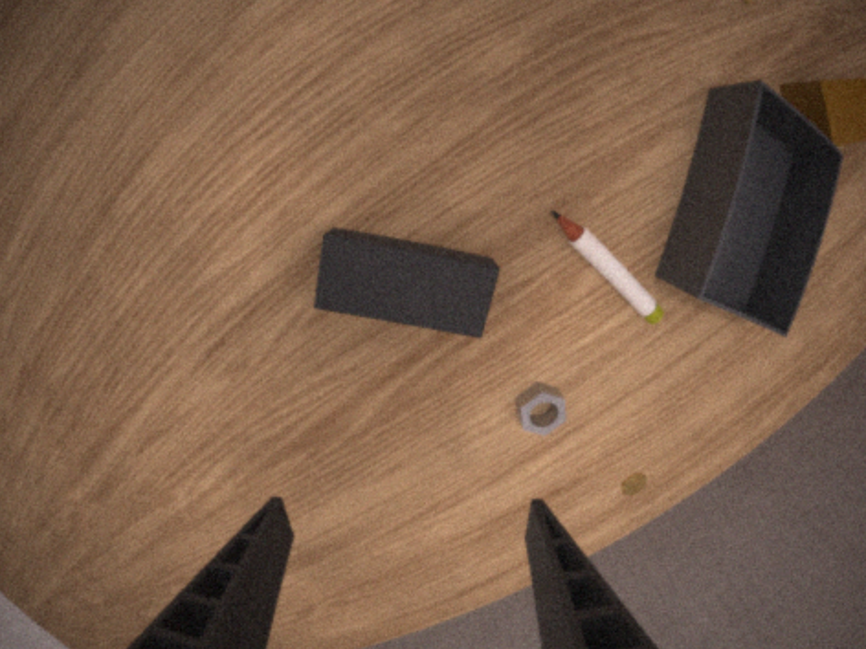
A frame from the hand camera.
If I want the fingers aimed exactly at the tray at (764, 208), how do I shift them without going forward?
Answer:
Move 20.9 centimeters to the right and 8.5 centimeters up to align with the tray.
Which one are the fingertips closer to: the marker or the block at (404, 283)?
Answer:
closer: the block
left/right + up/down from the tool axis to the block at (839, 110)
Answer:
I'd say 24.3 centimeters to the right and 15.8 centimeters up.
Do we move right or left to line up with the coin?
Answer:
Right, I think.
What translation, sideways and vertical only, points the jaws at pixel (644, 169)?
Answer:
Shift 11.7 centimeters to the right and 9.4 centimeters up.
Give the horizontal offset in the image from the fingertips to the nut.
Answer:
7.0 centimeters to the right, roughly.
If you want to line up with pixel (549, 112), is it a left or a right move?
Answer:
I'd say right.
